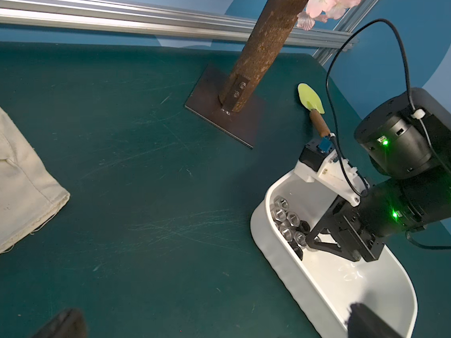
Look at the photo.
From the end effector fingertips to the white storage box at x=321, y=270 it is 36.0 cm.
